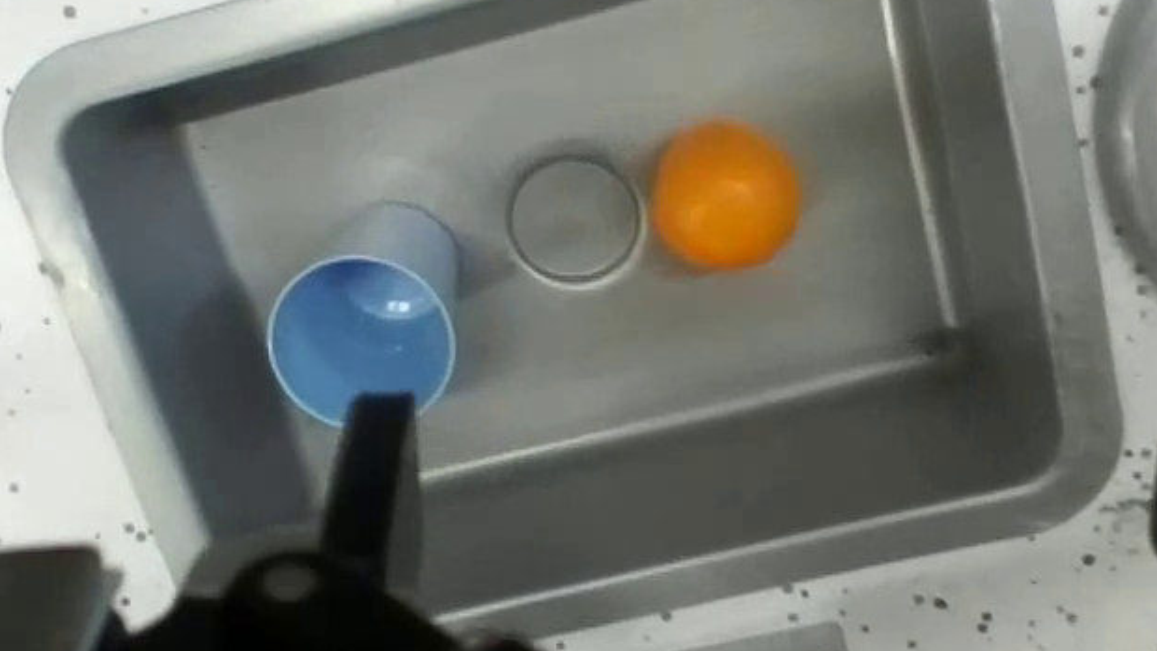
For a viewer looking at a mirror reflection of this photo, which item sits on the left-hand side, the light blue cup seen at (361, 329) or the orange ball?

The orange ball

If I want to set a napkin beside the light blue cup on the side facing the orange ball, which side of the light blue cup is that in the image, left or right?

Right

